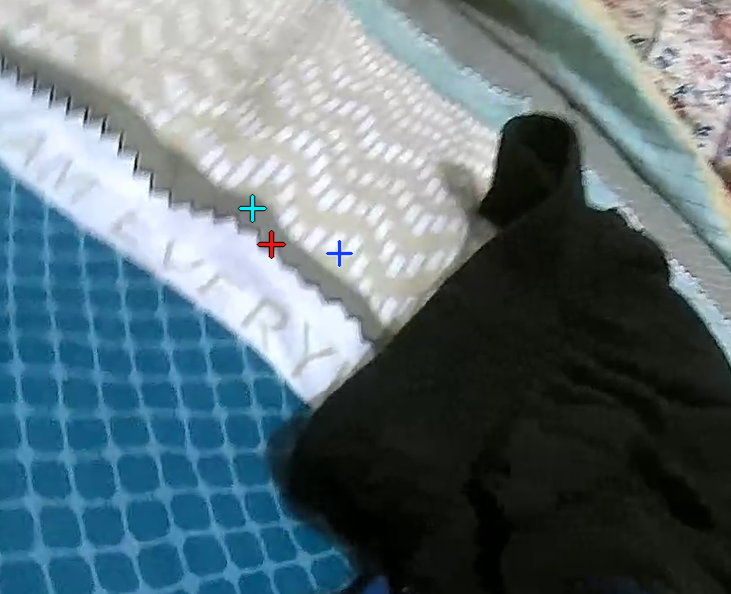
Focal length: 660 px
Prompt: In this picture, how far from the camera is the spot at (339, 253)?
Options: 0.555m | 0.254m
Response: 0.254m

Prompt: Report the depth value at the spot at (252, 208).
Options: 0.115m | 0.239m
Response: 0.239m

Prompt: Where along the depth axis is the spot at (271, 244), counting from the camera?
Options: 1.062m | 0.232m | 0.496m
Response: 0.232m

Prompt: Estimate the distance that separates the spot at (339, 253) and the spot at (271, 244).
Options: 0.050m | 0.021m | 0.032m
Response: 0.032m

